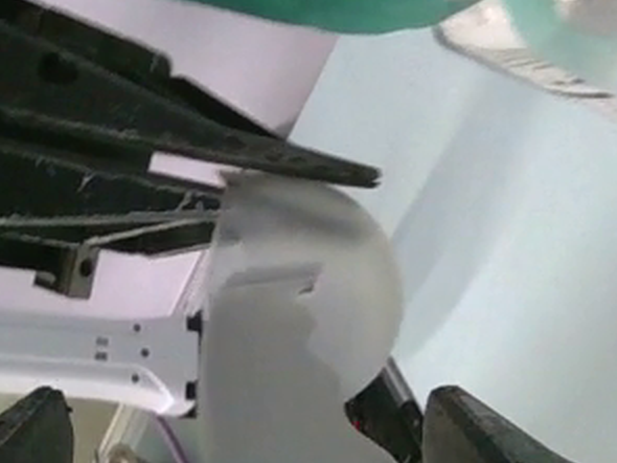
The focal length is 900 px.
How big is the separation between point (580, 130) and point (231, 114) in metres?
0.359

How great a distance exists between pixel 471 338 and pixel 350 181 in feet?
1.321

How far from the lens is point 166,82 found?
0.263 metres

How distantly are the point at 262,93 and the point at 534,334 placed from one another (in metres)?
0.424

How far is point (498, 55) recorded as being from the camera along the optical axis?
1.177ft

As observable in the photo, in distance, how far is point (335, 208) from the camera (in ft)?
0.705

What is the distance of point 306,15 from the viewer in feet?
0.989

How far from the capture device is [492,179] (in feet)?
2.036

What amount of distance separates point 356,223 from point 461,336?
422mm

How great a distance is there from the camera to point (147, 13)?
80.0 centimetres

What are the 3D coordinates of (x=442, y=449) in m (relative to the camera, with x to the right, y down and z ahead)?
(0.019, 0.032, 0.131)

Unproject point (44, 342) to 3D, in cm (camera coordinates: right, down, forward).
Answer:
(-17.1, 7.2, 57.1)

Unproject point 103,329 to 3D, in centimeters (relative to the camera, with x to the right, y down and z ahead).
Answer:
(-13.7, 6.6, 59.2)

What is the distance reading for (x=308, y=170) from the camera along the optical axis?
0.737 ft

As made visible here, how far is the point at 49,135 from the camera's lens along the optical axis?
209mm

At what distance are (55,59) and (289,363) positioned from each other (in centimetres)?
10.0

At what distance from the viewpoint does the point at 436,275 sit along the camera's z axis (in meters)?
0.653

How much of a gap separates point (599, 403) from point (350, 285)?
0.358 metres
